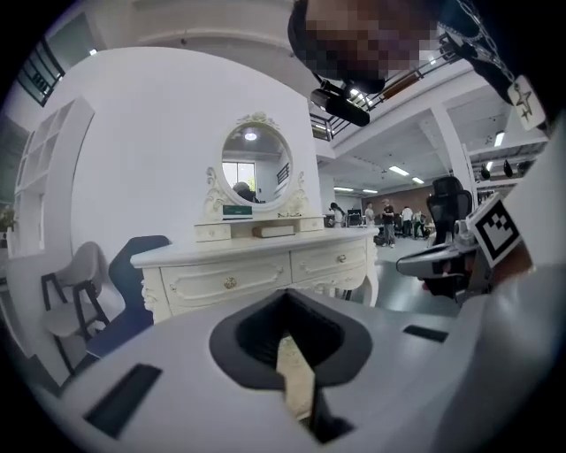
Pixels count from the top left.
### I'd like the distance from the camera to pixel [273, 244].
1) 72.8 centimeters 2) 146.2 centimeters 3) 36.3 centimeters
3

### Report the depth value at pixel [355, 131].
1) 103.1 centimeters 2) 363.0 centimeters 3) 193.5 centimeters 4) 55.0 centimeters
3

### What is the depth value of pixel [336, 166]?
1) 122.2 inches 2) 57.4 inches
1

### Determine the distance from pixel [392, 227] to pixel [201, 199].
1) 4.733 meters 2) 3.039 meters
1

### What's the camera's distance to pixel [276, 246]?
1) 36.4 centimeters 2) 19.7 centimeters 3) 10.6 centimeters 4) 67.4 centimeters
1

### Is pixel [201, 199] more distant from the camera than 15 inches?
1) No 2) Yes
2

